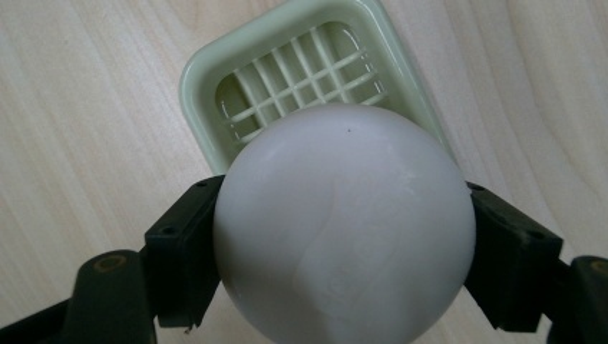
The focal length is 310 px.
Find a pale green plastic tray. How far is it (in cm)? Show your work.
Pixel: (208, 79)
Endpoints: (179, 94), (413, 72)
Apparent size = √((413 - 179)² + (94 - 72)²) = 235 px
Real size ≈ 8.9 cm
Depth = focal length · real size / apparent size = 310 · 8.9 / 235 = 11.7 cm
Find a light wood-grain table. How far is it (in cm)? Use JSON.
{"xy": [79, 129], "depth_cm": 15.5}
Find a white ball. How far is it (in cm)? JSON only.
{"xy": [344, 242], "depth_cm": 6.9}
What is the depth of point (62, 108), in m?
0.154
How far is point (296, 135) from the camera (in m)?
0.070
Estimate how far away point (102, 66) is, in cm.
15.1
